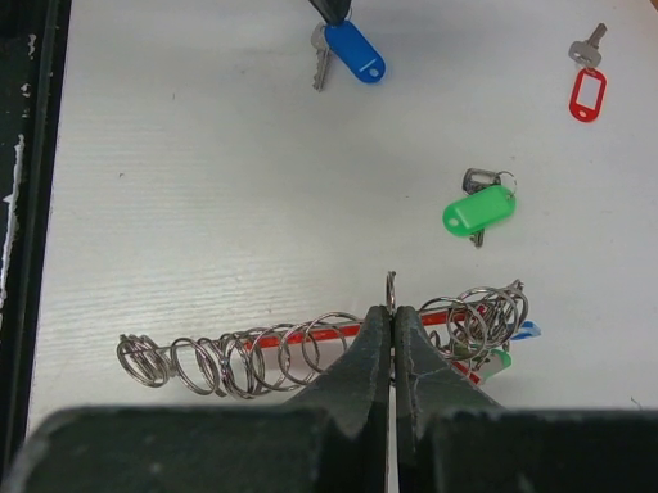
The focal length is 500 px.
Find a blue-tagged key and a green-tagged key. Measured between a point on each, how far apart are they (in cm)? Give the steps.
Blue-tagged key: pixel (347, 44), depth ≈ 31.9 cm
Green-tagged key: pixel (491, 206), depth ≈ 29.9 cm
Offset across the image ≈ 13.8 cm
Depth offset = 31.9 - 29.9 = 2.0 cm
Distance = √(offset across the image² + depth offset²) = √(13.8² + 2.0²) = 13.9 cm
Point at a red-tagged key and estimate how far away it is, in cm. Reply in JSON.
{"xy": [590, 84], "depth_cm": 36.3}
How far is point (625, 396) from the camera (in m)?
0.28
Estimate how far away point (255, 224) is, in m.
0.27
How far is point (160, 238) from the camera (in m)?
0.26
